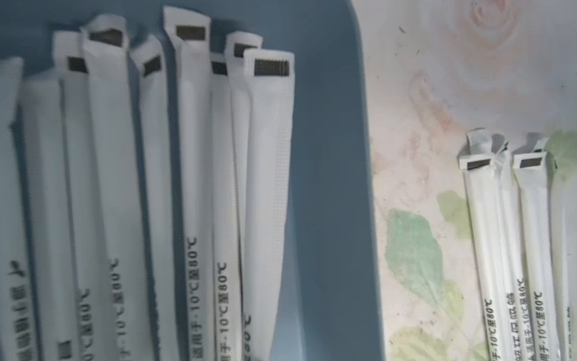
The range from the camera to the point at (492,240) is 18 cm.
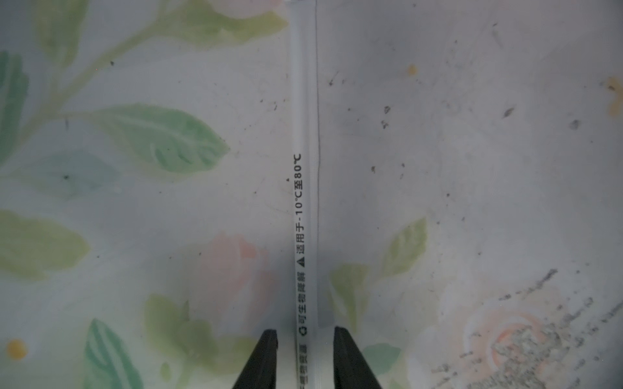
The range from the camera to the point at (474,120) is 10 cm.
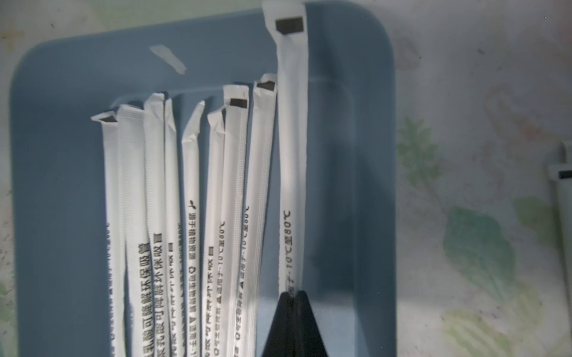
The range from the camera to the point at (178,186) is 13 cm.
